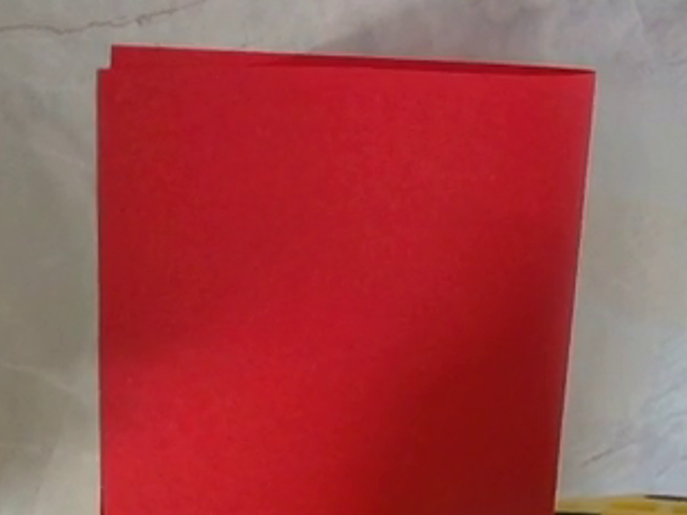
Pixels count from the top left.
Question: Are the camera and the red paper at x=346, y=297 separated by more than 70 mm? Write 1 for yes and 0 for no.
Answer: 1

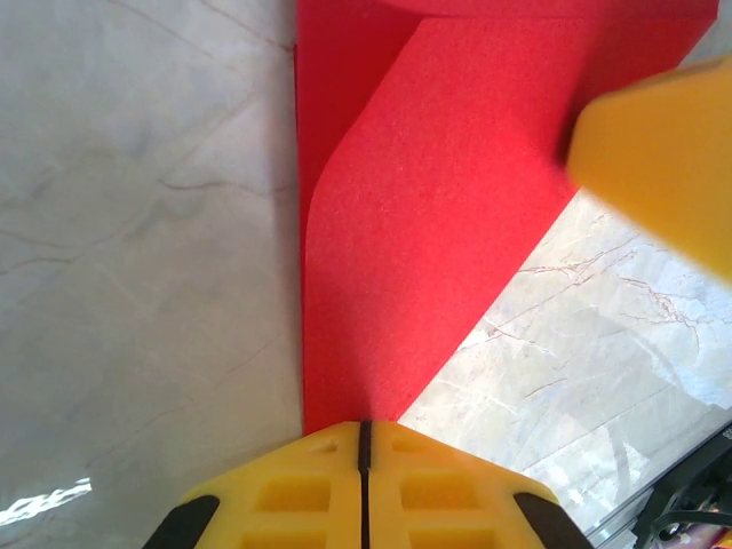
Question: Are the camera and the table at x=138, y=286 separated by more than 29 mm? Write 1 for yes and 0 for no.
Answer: 1

